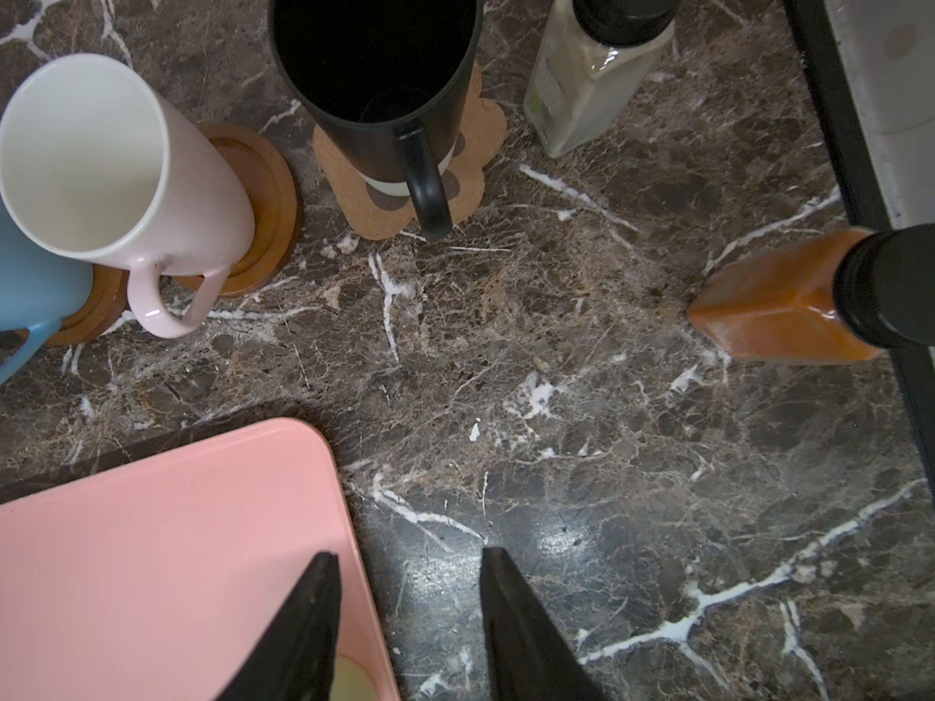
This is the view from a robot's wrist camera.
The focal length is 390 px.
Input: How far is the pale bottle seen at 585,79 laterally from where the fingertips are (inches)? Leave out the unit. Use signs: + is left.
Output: -3.3
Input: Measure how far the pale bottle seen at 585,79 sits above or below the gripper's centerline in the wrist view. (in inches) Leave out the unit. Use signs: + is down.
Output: -4.3
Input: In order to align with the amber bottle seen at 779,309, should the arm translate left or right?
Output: right
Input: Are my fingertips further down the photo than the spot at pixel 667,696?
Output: no
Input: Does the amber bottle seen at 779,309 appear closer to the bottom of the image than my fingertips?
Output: no
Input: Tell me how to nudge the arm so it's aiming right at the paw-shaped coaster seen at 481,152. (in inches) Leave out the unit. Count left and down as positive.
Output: [-1.9, -3.1]
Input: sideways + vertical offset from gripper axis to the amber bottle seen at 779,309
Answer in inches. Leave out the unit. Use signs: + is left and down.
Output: [-6.7, -0.9]
